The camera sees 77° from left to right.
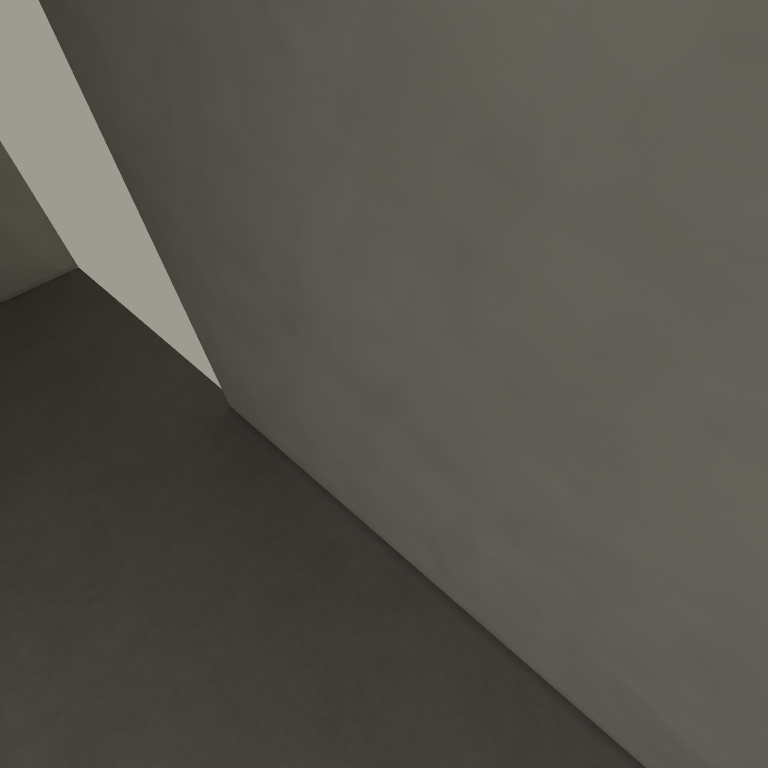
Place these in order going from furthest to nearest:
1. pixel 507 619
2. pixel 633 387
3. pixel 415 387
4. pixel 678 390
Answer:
pixel 507 619
pixel 415 387
pixel 633 387
pixel 678 390

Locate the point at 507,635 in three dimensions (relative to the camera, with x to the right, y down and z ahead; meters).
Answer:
(0.497, 1.012, 1.940)

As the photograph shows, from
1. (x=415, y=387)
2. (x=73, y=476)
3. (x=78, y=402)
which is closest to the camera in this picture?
(x=415, y=387)

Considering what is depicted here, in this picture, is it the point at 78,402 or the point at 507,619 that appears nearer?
the point at 507,619

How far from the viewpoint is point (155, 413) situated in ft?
10.242

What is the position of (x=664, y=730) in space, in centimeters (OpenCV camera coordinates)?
(84.8, 104.8, 145.8)

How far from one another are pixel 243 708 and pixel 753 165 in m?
2.314

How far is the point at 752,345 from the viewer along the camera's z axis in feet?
2.129

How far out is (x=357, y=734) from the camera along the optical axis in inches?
73.07

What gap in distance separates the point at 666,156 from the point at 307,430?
1.870m

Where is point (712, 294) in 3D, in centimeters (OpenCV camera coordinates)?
(44.1, -12.0, 64.8)

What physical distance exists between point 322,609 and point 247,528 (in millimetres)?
596

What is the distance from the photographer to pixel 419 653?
2032mm

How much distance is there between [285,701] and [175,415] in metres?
1.834

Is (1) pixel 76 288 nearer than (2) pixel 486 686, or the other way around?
(2) pixel 486 686

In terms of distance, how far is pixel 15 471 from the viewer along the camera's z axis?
2883 millimetres

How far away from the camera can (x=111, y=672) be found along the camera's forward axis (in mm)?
2077

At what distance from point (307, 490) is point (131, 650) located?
1046 millimetres

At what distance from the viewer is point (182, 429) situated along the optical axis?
9.868ft

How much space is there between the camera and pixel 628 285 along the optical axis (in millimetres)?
724

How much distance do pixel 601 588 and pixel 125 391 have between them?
312.8cm

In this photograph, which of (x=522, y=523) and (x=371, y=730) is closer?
(x=522, y=523)

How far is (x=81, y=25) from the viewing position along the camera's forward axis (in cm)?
150.7
